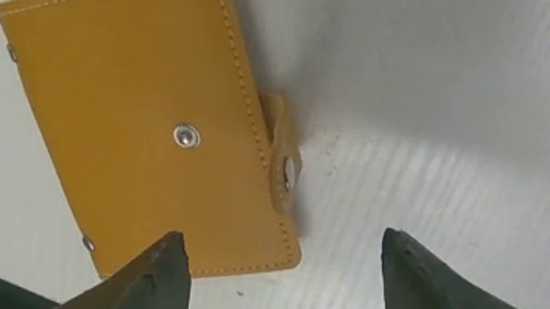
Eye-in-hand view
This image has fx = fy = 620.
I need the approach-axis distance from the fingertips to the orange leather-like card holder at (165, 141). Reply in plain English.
The gripper's remaining advance to be level with the orange leather-like card holder at (165, 141) is 55 millimetres.
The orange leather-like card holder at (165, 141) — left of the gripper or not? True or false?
true
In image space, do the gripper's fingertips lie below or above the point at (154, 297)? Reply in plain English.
In the image, the gripper's fingertips are above the point at (154, 297).
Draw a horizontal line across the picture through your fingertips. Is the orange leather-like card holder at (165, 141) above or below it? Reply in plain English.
The orange leather-like card holder at (165, 141) appears above the fingertips in the picture.
